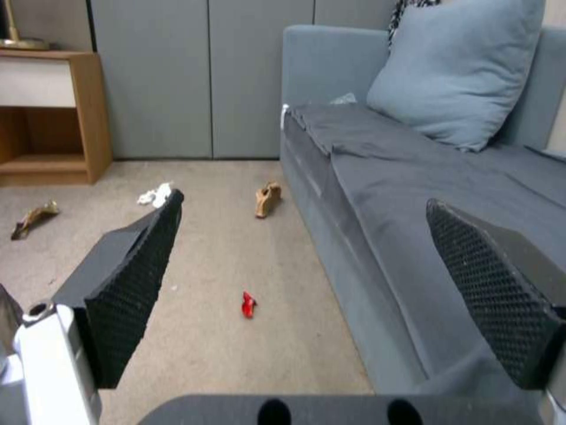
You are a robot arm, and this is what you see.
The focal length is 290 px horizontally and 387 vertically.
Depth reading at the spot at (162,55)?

1.48 metres

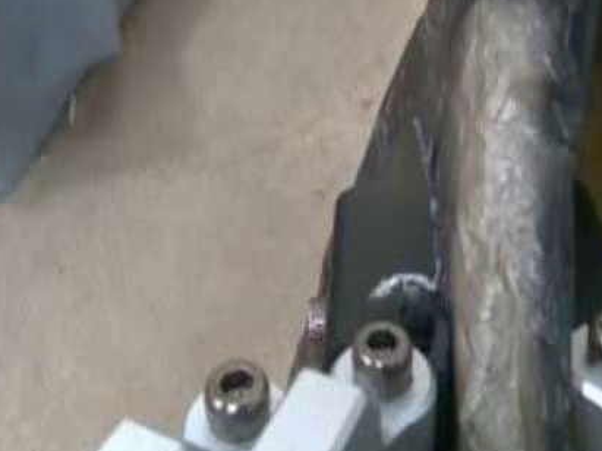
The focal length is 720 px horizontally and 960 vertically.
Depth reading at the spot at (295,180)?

0.64 metres

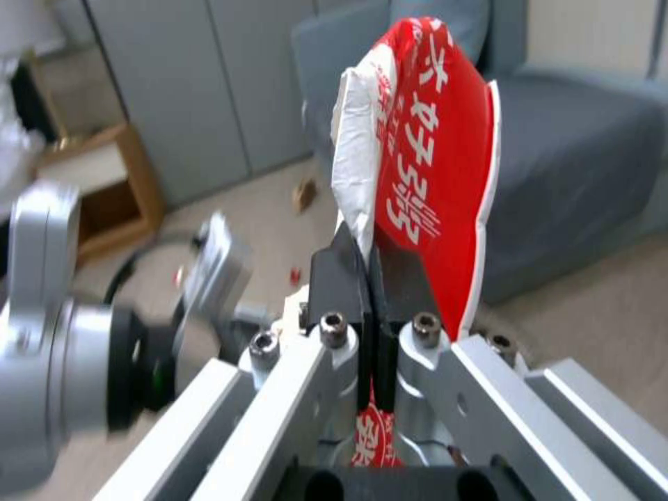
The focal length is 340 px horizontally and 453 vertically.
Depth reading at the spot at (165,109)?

1.85 metres

